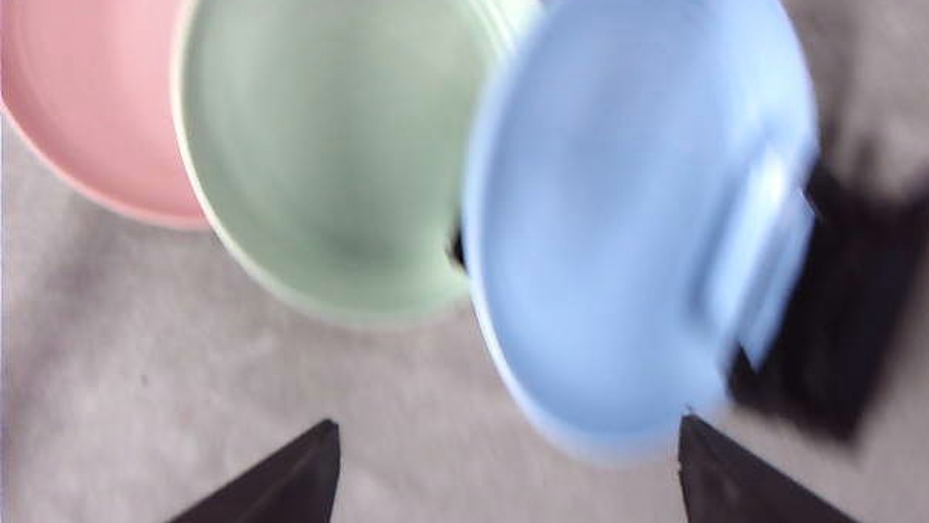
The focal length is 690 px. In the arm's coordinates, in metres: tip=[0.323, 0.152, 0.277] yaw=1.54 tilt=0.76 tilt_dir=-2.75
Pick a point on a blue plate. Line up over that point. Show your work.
Blue plate: at (633, 184)
Where the gripper would land: (685, 478)
Gap right in the picture ~ -0.005 m
Gap up in the picture ~ 0.123 m
Picture right, in the arm's axes = (cos(yaw), sin(yaw)) = (cos(1.54), sin(1.54)) = (0.031, 1.000)
Picture up, in the arm's axes = (-sin(yaw), cos(yaw)) = (-1.000, 0.031)
Move = gap right * picture right + gap up * picture up = -0.005 * (0.031, 1.000) + 0.123 * (-1.000, 0.031) = (-0.123, -0.001) m
Goal = tip + move = (0.323, 0.152) + (-0.123, -0.001) = (0.200, 0.151) m
Length of the move = sqrt((-0.123)**2 + (-0.001)**2) = 0.123 m
Lined up to begin with (within 0.02 m)? 0.123 >= 0.02, so no
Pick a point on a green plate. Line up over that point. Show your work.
Green plate: at (341, 108)
Where the gripper would land: (685, 478)
Gap right in the picture ~ -0.133 m
Gap up in the picture ~ 0.163 m
Picture right, in the arm's axes = (cos(yaw), sin(yaw)) = (cos(1.54), sin(1.54)) = (0.031, 1.000)
Picture up, in the arm's axes = (-sin(yaw), cos(yaw)) = (-1.000, 0.031)
Move = gap right * picture right + gap up * picture up = -0.133 * (0.031, 1.000) + 0.163 * (-1.000, 0.031) = (-0.167, -0.128) m
Goal = tip + move = (0.323, 0.152) + (-0.167, -0.128) = (0.156, 0.024) m
Length of the move = sqrt((-0.167)**2 + (-0.128)**2) = 0.210 m
Lined up to begin with (within 0.02 m)? 0.210 >= 0.02, so no
